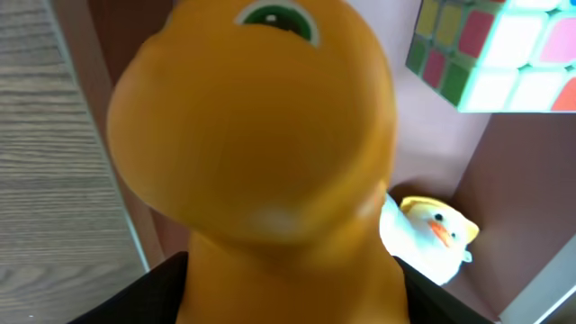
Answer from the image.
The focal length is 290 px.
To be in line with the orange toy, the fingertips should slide 0.007 m to the left.
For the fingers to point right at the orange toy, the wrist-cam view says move up.
